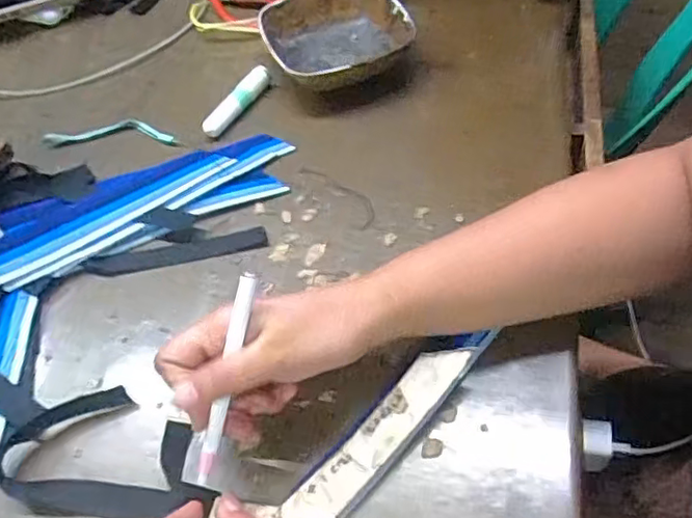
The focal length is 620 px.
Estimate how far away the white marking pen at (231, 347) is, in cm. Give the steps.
Opposite edges: (250, 273), (199, 485)
Real span parallel to the image plane ≈ 11.4 cm
Apparent span = √((250 - 199)² + (485 - 273)²) = 218 px
Distance from the camera = focal length × real span / apparent span = 620 × 11.4 / 218 = 32.4 cm
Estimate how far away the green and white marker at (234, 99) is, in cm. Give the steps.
Opposite edges: (268, 69), (205, 135)
Real span parallel to the image plane ≈ 8.1 cm
Apparent span = √((268 - 205)² + (135 - 69)²) = 91 px
Distance from the camera = focal length × real span / apparent span = 620 × 8.1 / 91 = 55.2 cm
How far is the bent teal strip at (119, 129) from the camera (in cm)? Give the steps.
Opposite edges: (43, 138), (175, 136)
Real span parallel to the image plane ≈ 11.5 cm
Apparent span = √((175 - 43)² + (138 - 136)²) = 132 px
Distance from the camera = focal length × real span / apparent span = 620 × 11.5 / 132 = 54.0 cm
